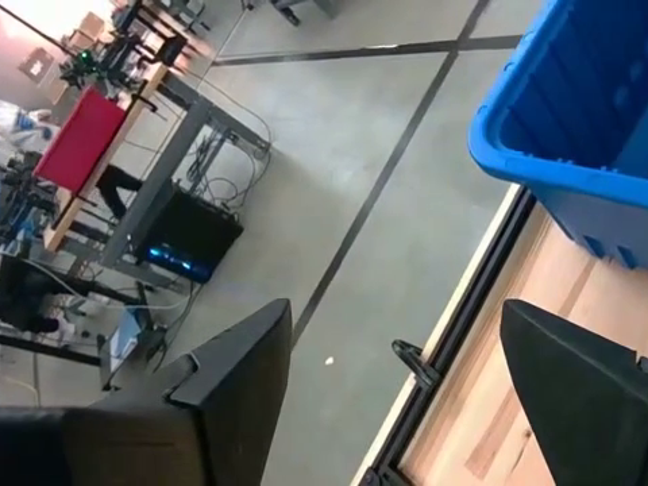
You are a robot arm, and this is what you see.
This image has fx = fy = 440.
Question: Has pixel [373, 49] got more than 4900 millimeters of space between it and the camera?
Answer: Nope.

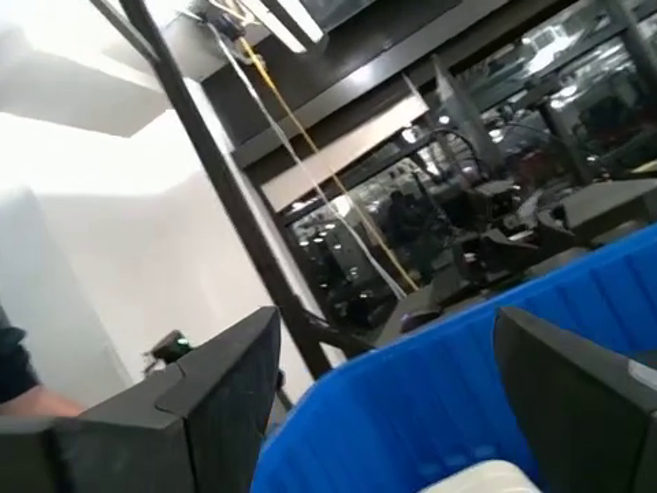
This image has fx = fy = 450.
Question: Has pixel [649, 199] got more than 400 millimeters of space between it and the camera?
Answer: Yep.

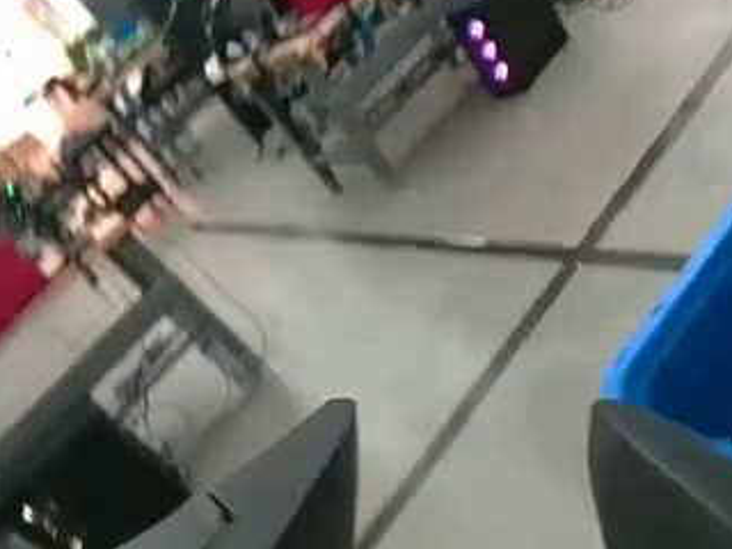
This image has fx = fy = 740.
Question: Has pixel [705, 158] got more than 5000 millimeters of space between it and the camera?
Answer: Nope.

